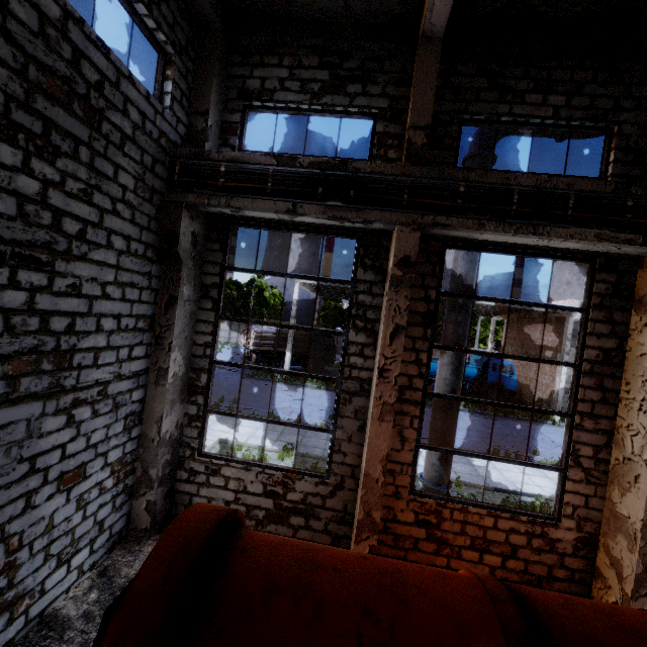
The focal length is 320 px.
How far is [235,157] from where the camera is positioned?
5.88m

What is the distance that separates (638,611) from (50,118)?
27.7ft

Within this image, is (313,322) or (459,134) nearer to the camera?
(459,134)

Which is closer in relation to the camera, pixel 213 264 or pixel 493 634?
pixel 493 634

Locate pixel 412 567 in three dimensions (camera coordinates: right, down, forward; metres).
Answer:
(0.97, 2.66, 3.52)

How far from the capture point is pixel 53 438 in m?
4.37

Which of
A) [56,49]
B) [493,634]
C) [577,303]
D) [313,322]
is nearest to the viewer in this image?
[493,634]

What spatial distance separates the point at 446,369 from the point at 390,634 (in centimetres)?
542

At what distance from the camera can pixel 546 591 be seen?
350 cm

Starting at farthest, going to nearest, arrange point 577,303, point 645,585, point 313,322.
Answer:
point 313,322 → point 577,303 → point 645,585

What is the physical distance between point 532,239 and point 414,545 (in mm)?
6221

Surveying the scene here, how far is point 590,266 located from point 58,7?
8928 mm

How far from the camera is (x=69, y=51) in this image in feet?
12.8

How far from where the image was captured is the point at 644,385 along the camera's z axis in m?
5.63

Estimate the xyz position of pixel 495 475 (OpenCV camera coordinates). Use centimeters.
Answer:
(662, 585, 1243)

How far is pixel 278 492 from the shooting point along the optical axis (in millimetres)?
6797

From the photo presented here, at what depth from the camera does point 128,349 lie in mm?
5609

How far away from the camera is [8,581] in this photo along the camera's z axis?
13.2 ft

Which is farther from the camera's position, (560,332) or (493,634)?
(560,332)

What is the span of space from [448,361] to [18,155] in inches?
306

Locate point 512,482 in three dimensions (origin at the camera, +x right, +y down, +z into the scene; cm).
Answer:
(697, 589, 1196)

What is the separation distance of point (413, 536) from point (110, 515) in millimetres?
5700

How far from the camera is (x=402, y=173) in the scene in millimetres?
5566
